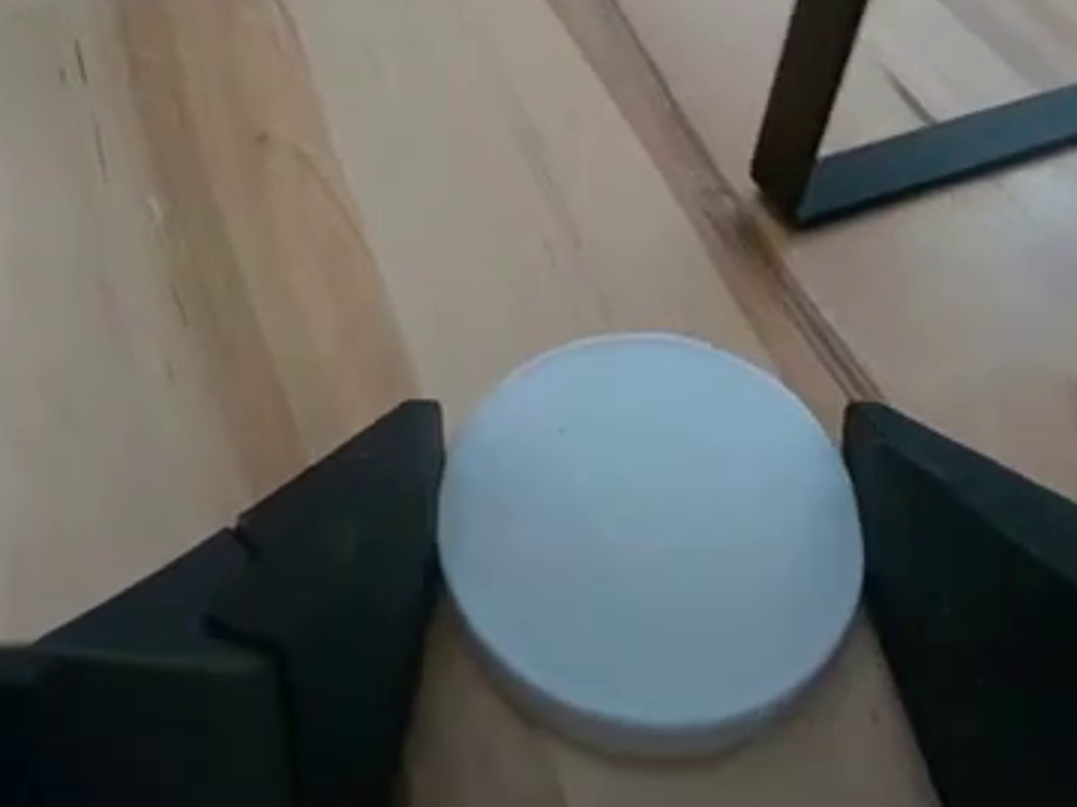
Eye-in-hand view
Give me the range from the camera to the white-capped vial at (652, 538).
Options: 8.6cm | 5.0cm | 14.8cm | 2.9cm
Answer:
8.6cm
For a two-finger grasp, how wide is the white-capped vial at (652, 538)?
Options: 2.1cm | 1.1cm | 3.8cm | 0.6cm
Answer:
3.8cm
